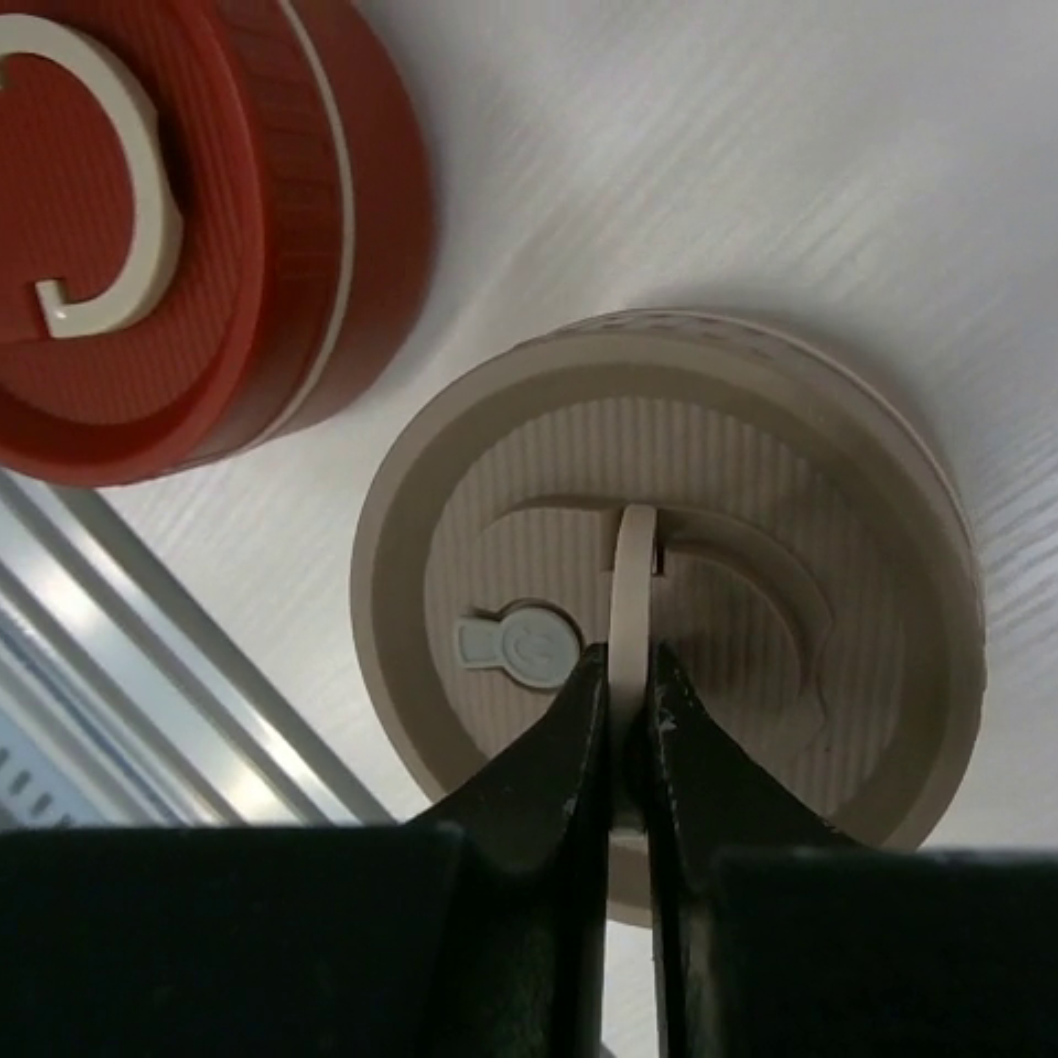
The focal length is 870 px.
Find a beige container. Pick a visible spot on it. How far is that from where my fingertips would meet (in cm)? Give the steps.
Where the fingertips would meet: pixel (630, 653), depth ≈ 14.9 cm
Beige container: pixel (829, 508), depth ≈ 13.8 cm
Ahead = object depth - fingertip depth = 13.8 - 14.9 = -1.1 cm
Right of the fingertips ≈ 3.2 cm
Down from the fingertips ≈ -2.5 cm
Distance = √(ahead² + right² + down²) = √((-1.1)² + 3.2² + (-2.5)²) = 4.2 cm
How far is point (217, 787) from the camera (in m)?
0.28
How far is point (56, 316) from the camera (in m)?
0.16
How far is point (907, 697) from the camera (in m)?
0.14
